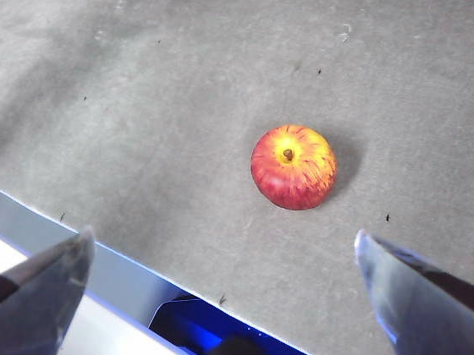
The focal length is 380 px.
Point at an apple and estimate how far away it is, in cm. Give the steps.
Pixel: (294, 161)
Edge pixels: (250, 167), (336, 167)
Size in pixels = 336 - 250 = 86 px
Actual size ≈ 6.9 cm
Depth = focal length · actual size / size in pixels = 380 · 6.9 / 86 = 30.5 cm
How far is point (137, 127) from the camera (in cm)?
45.5
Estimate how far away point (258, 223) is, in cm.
36.4
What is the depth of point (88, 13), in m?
0.564
